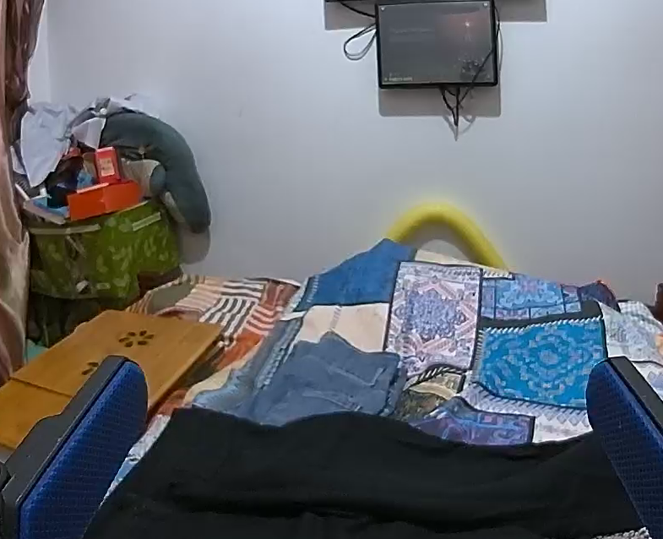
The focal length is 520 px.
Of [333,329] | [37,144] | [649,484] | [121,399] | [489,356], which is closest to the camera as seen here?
[649,484]

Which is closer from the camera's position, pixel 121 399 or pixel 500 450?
pixel 121 399

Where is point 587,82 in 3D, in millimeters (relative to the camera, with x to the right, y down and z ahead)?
(845, -608, 1496)

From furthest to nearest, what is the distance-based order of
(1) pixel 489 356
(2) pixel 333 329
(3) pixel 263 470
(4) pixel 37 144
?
(4) pixel 37 144 → (2) pixel 333 329 → (1) pixel 489 356 → (3) pixel 263 470

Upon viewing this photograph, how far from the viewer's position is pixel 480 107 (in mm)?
1628

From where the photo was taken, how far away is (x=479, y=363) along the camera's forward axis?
807 mm

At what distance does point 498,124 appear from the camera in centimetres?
163.1

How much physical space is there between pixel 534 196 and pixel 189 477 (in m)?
1.505

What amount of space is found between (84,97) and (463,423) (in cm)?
207.6

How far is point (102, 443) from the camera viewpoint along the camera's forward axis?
9.4cm

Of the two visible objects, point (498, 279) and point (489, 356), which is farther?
point (498, 279)

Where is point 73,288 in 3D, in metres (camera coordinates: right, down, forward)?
(-0.944, 0.086, 1.742)

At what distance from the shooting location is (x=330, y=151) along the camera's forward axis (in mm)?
1816

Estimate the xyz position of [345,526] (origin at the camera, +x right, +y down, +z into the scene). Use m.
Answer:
(0.009, 0.226, 0.417)

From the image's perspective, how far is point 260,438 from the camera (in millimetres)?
631

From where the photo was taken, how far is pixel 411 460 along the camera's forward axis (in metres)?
0.531

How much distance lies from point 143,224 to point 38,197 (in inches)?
16.85

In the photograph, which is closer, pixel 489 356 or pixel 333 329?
pixel 489 356

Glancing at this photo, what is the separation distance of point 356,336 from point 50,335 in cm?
156.7

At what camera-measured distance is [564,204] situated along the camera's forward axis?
1663 millimetres

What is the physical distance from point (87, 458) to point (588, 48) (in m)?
1.795

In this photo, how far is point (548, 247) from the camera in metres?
1.730

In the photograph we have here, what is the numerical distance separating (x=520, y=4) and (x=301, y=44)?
77.0 centimetres
